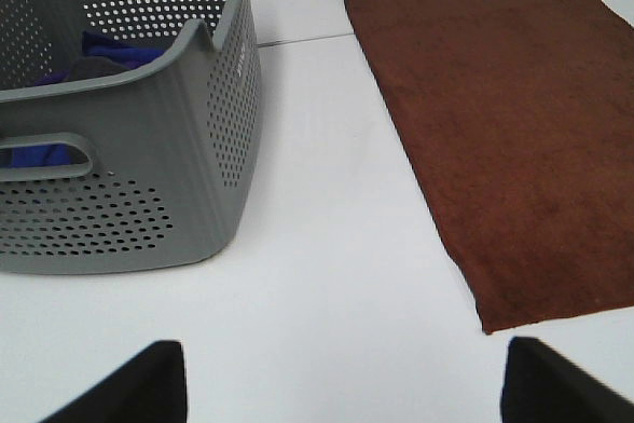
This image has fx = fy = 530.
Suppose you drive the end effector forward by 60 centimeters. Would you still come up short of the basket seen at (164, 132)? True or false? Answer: false
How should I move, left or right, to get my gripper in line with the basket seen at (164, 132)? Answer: left
